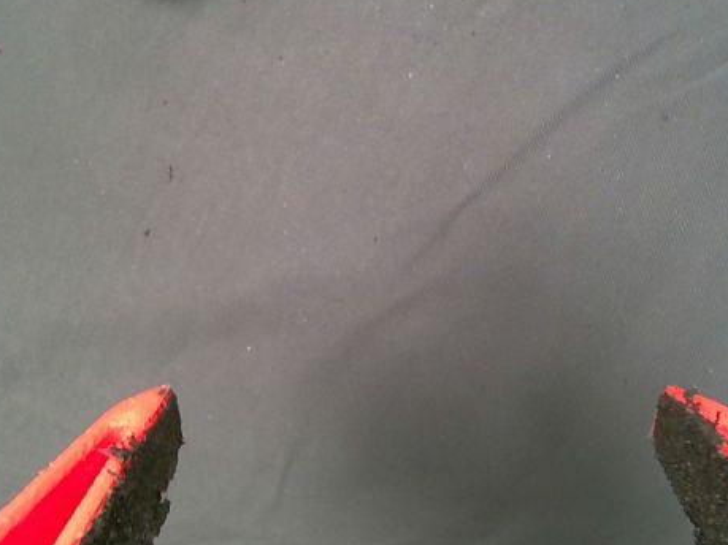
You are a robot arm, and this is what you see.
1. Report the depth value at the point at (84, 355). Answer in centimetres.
Approximately 22.5 centimetres.
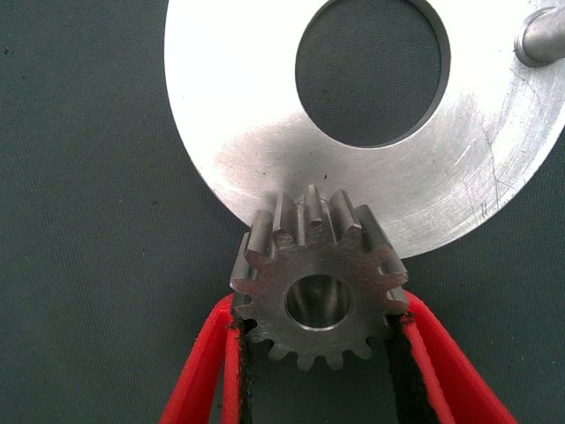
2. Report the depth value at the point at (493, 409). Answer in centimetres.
Approximately 6.2 centimetres.
